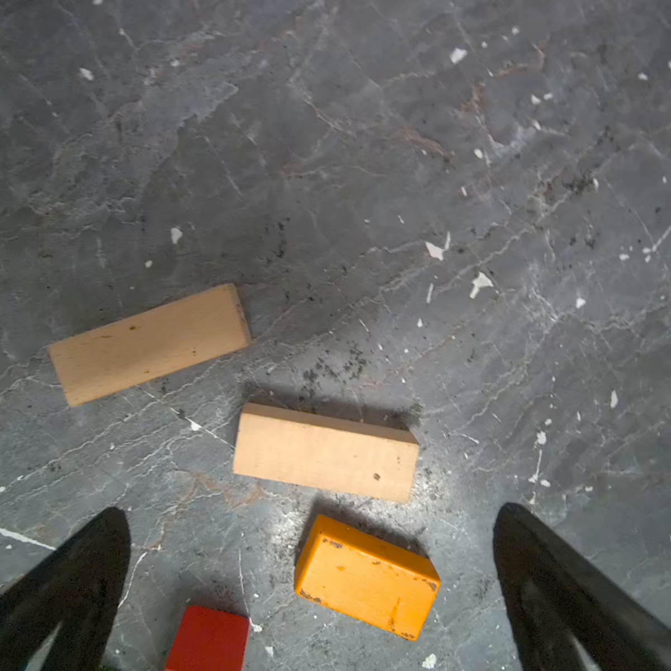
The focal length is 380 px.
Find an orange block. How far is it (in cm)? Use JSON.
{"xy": [367, 577], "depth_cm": 16.0}
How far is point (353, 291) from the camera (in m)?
0.164
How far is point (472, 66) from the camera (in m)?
0.158
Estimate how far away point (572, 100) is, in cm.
16.1
